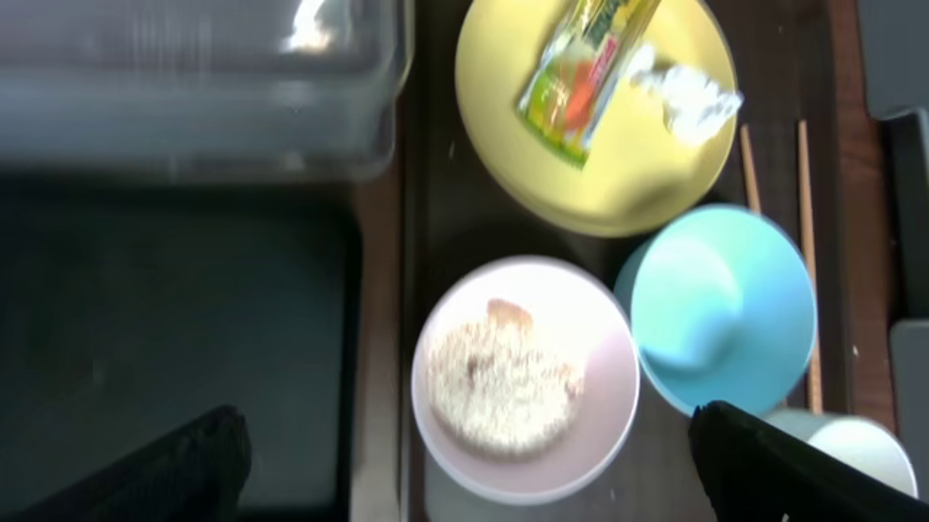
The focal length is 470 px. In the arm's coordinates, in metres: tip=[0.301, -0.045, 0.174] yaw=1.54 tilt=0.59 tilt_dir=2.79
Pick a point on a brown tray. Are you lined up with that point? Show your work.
Brown tray: at (469, 226)
Going straight down, the gripper lands at: (398, 352)
Gap right in the image ≈ 0.040 m
Gap up in the image ≈ 0.074 m
Image right, in the arm's axes = (cos(yaw), sin(yaw)) = (cos(1.54), sin(1.54)) = (0.031, 1.000)
Image up, in the arm's axes = (-sin(yaw), cos(yaw)) = (-1.000, 0.031)
Move = gap right * image right + gap up * image up = 0.040 * (0.031, 1.000) + 0.074 * (-1.000, 0.031) = (-0.073, 0.042) m
Target = tip + move = (0.301, -0.045) + (-0.073, 0.042) = (0.228, -0.003) m
Length of the move = sqrt((-0.073)^2 + 0.042^2) = 0.084 m
Lined up (within 0.02 m)? 0.084 >= 0.02, so no
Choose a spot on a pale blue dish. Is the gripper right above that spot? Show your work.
Pale blue dish: at (714, 289)
Going straight down, the gripper lands at: (398, 352)
Gap right in the image ≈ 0.205 m
Gap up in the image ≈ 0.039 m
Image right, in the arm's axes = (cos(yaw), sin(yaw)) = (cos(1.54), sin(1.54)) = (0.031, 1.000)
Image up, in the arm's axes = (-sin(yaw), cos(yaw)) = (-1.000, 0.031)
Move = gap right * image right + gap up * image up = 0.205 * (0.031, 1.000) + 0.039 * (-1.000, 0.031) = (-0.033, 0.206) m
Target = tip + move = (0.301, -0.045) + (-0.033, 0.206) = (0.268, 0.161) m
Length of the move = sqrt((-0.033)^2 + 0.206^2) = 0.209 m
Lined up (within 0.02 m)? 0.209 >= 0.02, so no
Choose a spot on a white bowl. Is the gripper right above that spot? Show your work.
White bowl: at (572, 306)
Going straight down, the gripper lands at: (398, 352)
Gap right in the image ≈ 0.097 m
Gap up in the image ≈ 0.027 m
Image right, in the arm's axes = (cos(yaw), sin(yaw)) = (cos(1.54), sin(1.54)) = (0.031, 1.000)
Image up, in the arm's axes = (-sin(yaw), cos(yaw)) = (-1.000, 0.031)
Move = gap right * image right + gap up * image up = 0.097 * (0.031, 1.000) + 0.027 * (-1.000, 0.031) = (-0.024, 0.098) m
Target = tip + move = (0.301, -0.045) + (-0.024, 0.098) = (0.277, 0.053) m
Length of the move = sqrt((-0.024)^2 + 0.098^2) = 0.101 m
Lined up (within 0.02 m)? 0.101 >= 0.02, so no
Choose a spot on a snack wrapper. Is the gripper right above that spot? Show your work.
Snack wrapper: at (562, 103)
Going straight down, the gripper lands at: (398, 352)
Gap right in the image ≈ 0.096 m
Gap up in the image ≈ 0.153 m
Image right, in the arm's axes = (cos(yaw), sin(yaw)) = (cos(1.54), sin(1.54)) = (0.031, 1.000)
Image up, in the arm's axes = (-sin(yaw), cos(yaw)) = (-1.000, 0.031)
Move = gap right * image right + gap up * image up = 0.096 * (0.031, 1.000) + 0.153 * (-1.000, 0.031) = (-0.150, 0.101) m
Target = tip + move = (0.301, -0.045) + (-0.150, 0.101) = (0.151, 0.056) m
Length of the move = sqrt((-0.150)^2 + 0.101^2) = 0.181 m
Lined up (within 0.02 m)? 0.181 >= 0.02, so no
